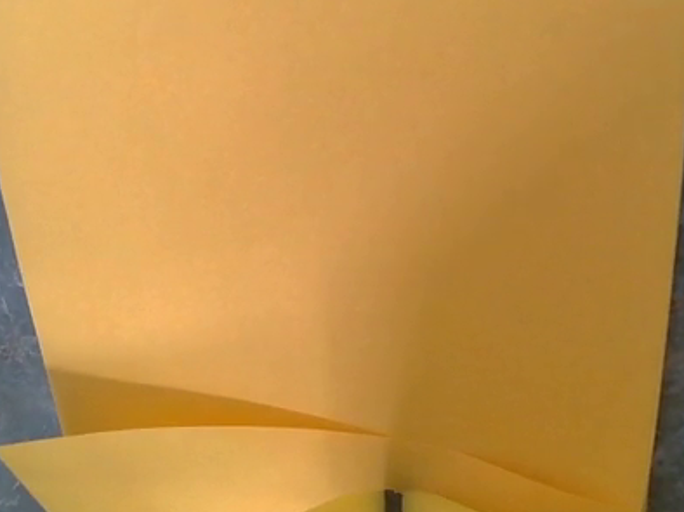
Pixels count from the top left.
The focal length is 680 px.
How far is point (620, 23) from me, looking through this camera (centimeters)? 6.1 cm.
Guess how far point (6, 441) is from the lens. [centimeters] 14.8 cm.
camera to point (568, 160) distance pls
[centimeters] 6.8 cm.
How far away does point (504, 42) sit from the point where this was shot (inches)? 2.7 in.
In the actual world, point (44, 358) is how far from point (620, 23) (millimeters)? 114 mm.
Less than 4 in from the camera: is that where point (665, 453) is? Yes.
